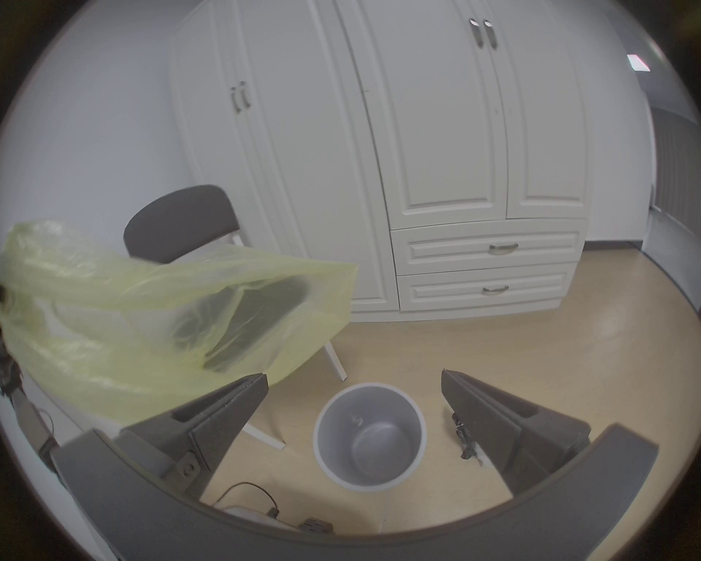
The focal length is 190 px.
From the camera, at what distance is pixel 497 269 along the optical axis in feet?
1.964

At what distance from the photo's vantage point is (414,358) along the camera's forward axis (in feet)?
2.243

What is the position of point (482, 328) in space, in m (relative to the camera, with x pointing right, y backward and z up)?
(0.562, -0.698, -0.200)

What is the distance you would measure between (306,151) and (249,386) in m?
0.658

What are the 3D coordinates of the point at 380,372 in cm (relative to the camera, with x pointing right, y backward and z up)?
(11.3, -67.2, -34.5)

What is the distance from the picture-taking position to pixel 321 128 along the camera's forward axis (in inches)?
18.84

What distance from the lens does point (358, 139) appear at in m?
0.481

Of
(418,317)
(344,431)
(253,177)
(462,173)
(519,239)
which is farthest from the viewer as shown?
(418,317)

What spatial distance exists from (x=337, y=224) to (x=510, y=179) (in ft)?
1.941

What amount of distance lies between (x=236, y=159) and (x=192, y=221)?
0.293 m

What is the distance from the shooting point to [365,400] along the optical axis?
42.1 centimetres

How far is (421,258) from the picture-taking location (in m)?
0.655

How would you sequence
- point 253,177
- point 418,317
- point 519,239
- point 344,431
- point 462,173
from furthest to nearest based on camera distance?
point 418,317 → point 253,177 → point 519,239 → point 462,173 → point 344,431

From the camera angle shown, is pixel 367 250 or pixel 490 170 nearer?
pixel 490 170

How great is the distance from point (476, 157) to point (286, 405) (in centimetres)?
105.2

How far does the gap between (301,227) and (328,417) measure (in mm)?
617

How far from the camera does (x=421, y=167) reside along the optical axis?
1.605 ft

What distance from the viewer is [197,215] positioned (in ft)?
1.649

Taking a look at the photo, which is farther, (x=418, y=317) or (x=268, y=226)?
(x=418, y=317)

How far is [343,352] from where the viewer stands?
794mm

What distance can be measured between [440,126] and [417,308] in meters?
0.668

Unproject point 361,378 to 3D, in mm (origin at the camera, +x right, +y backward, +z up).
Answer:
(42, -669, -366)
